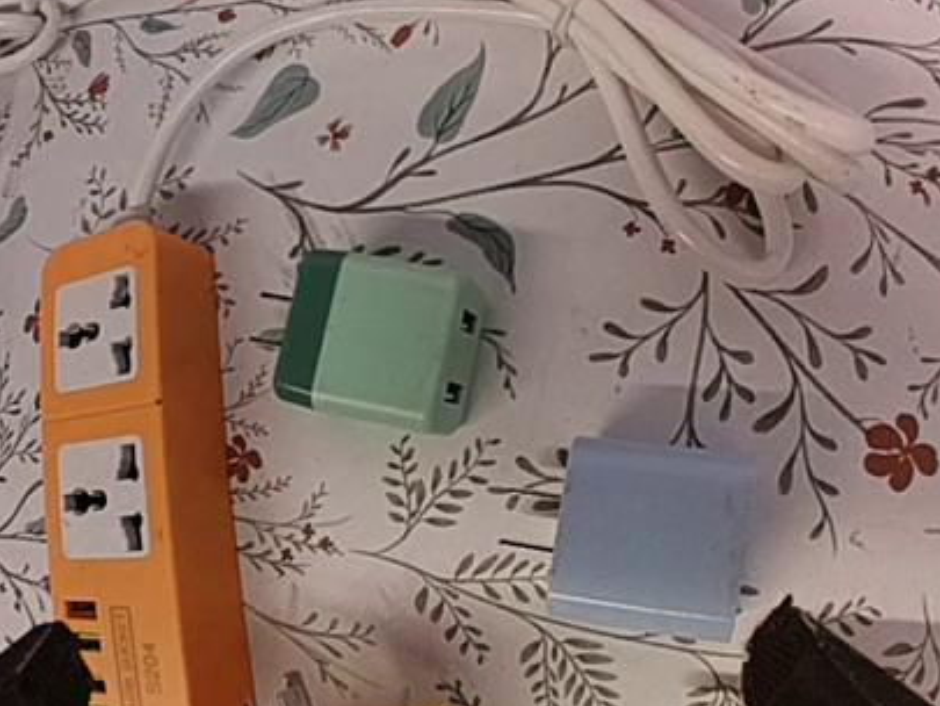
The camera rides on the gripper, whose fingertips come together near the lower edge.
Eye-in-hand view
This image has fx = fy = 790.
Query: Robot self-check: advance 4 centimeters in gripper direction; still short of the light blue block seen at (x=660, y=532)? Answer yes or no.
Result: yes
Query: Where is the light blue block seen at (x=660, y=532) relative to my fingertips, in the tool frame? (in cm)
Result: 5.2 to the right, then 2.8 down, then 5.3 forward
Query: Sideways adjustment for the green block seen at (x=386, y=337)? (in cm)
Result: 0.6 to the left
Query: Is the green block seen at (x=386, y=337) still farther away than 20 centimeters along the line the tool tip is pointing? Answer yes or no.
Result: no
